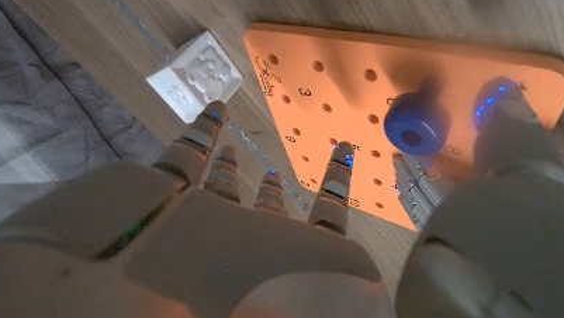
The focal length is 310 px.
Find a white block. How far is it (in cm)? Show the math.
Pixel: (199, 79)
Endpoints: (168, 103), (225, 55)
Size in the image = √((225 - 168)² + (103 - 55)²) = 75 px
Physical size ≈ 6.4 cm
Depth = focal length × physical size / size in the image = 310 × 6.4 / 75 = 26.5 cm
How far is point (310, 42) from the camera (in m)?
0.211
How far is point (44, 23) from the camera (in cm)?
44.8
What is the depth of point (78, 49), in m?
0.457
